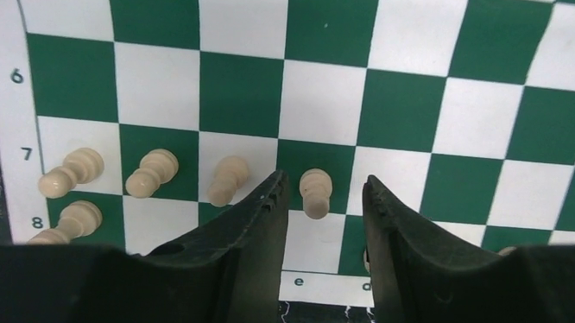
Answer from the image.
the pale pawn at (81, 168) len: 0.03 m.
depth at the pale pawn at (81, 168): 0.17 m.
